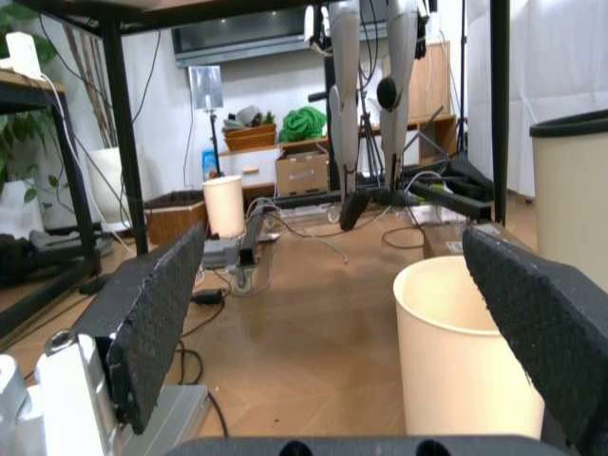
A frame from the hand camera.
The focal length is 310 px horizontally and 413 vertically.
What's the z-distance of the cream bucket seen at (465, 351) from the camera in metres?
Roughly 0.39 meters.
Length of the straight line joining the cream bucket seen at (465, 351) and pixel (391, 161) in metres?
Straight line: 0.93 meters.
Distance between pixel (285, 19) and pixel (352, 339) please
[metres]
That's roughly 2.03 meters.
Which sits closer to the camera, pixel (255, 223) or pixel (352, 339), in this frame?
Pretty sure it's pixel (352, 339).
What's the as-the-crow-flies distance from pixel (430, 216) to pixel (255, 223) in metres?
It comes to 0.92 meters.
